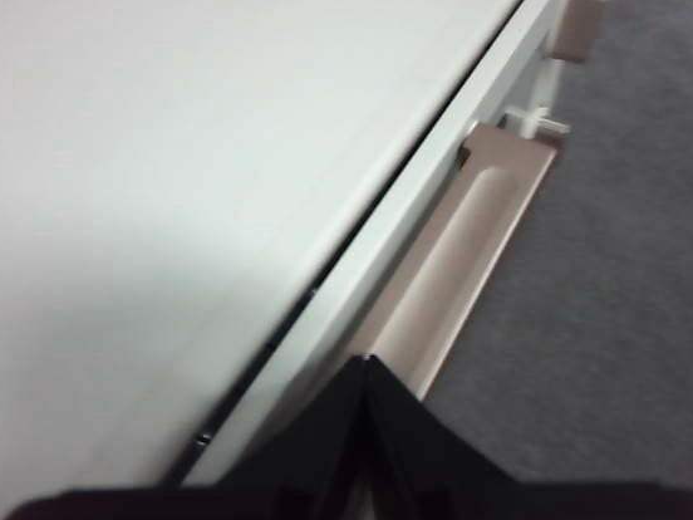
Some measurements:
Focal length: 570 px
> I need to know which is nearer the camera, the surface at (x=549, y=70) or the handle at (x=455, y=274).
the handle at (x=455, y=274)
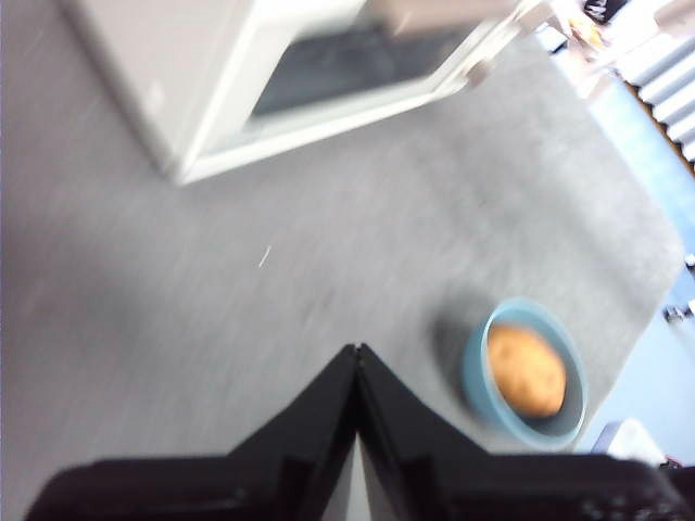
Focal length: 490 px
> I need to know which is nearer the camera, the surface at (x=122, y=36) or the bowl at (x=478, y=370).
the surface at (x=122, y=36)
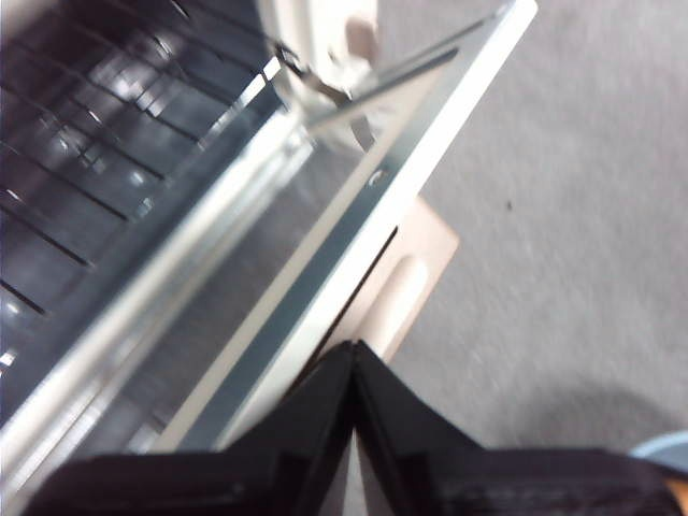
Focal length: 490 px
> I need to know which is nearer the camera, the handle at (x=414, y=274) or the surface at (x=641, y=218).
the handle at (x=414, y=274)
